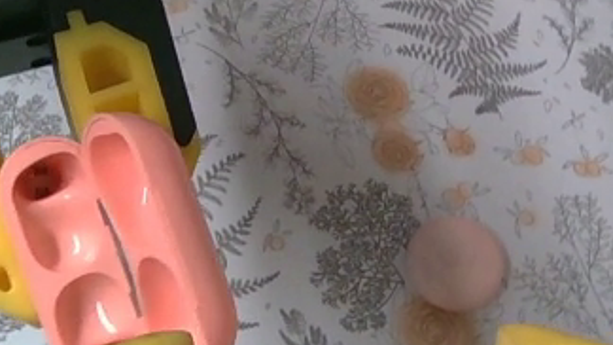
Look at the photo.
> Is the breadth of the pink round disc smaller than 9 centimeters? Reply YES or NO.
YES
> Let me know the depth of the pink round disc. A rough figure will do.
Roughly 37 centimeters from the viewpoint.
